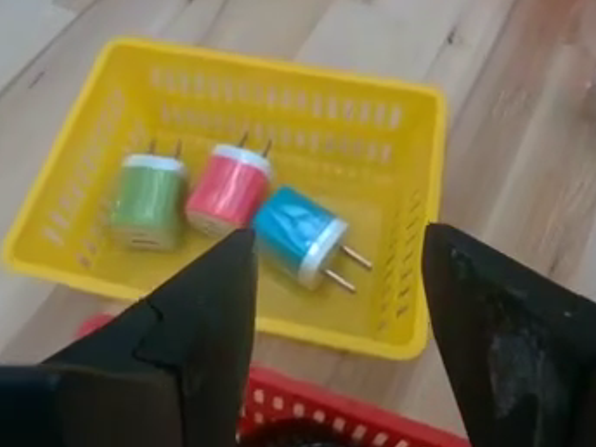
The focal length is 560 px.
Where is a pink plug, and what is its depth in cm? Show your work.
Position in the image: (227, 186)
Edges: (208, 235), (249, 151)
Size in pixels = √((249 − 208)² + (235 − 151)²) = 93 px
Actual size ≈ 4.1 cm
Depth = focal length × actual size / size in pixels = 560 × 4.1 / 93 = 24.7 cm
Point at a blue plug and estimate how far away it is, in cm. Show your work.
Position in the image: (304, 234)
Edges: (290, 272), (332, 216)
Size in pixels = √((332 − 290)² + (272 − 216)²) = 70 px
Actual size ≈ 2.9 cm
Depth = focal length × actual size / size in pixels = 560 × 2.9 / 70 = 23.2 cm
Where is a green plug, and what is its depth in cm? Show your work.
Position in the image: (148, 203)
Edges: (143, 249), (152, 154)
Size in pixels = √((152 − 143)² + (249 − 154)²) = 95 px
Actual size ≈ 4.2 cm
Depth = focal length × actual size / size in pixels = 560 × 4.2 / 95 = 24.8 cm
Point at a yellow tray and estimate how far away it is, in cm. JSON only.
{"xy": [66, 212], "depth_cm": 22.7}
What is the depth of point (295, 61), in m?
0.319
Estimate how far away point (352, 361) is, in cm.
23.4
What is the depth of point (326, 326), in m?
0.238
